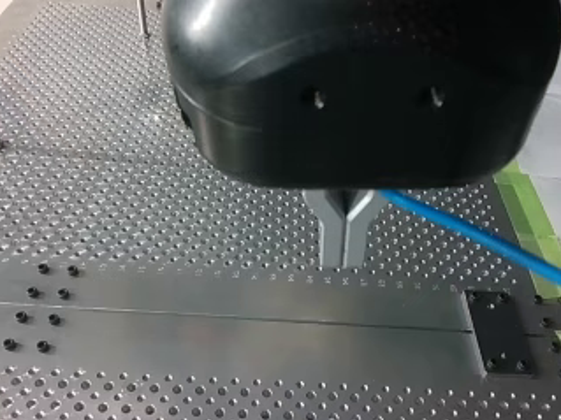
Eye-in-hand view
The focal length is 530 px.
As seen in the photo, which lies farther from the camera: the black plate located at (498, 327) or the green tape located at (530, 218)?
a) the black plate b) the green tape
b)
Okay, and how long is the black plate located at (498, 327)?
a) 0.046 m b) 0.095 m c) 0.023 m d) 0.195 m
b)
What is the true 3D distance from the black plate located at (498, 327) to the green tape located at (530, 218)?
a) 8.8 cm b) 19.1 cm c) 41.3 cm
b)
